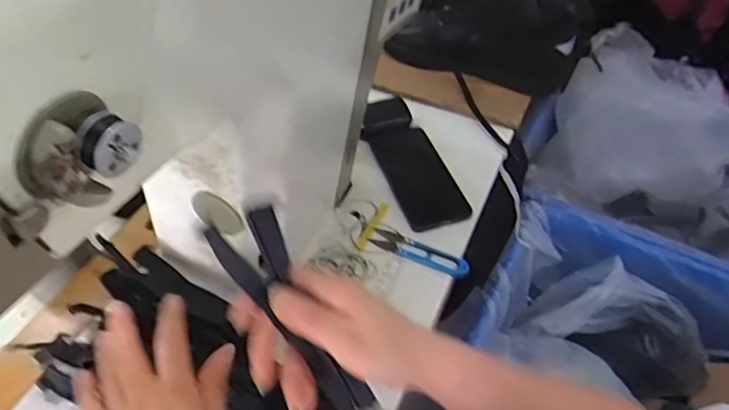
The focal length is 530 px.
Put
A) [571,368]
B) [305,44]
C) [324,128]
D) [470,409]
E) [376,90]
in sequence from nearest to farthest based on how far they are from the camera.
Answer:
[470,409]
[305,44]
[324,128]
[571,368]
[376,90]

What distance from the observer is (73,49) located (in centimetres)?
16.7

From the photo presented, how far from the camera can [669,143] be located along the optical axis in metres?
0.869

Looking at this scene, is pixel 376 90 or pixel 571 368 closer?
pixel 571 368

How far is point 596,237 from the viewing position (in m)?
0.847

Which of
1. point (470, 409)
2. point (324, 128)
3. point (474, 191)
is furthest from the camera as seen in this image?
point (474, 191)

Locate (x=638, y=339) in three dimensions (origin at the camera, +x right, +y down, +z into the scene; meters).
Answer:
(0.421, 0.207, 0.812)

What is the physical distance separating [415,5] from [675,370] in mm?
700

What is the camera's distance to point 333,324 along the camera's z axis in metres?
0.326

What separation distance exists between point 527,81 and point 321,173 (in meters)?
0.375

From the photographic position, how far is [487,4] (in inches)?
27.30

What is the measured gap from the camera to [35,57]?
0.158m

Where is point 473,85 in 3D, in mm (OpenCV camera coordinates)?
(160, -176, 774)

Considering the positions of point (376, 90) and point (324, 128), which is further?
point (376, 90)

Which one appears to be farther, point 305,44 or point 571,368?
point 571,368

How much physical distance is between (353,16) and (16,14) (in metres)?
0.299

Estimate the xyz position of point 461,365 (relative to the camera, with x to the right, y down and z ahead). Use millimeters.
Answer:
(66, 109, 359)

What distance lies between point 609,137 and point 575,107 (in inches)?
3.27

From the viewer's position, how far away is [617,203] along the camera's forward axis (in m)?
0.975

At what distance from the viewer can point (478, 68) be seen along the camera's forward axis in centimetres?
77.6

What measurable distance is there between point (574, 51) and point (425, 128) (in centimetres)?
24.6

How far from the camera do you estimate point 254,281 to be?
1.094ft

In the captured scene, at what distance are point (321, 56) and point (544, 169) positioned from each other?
68.9 cm
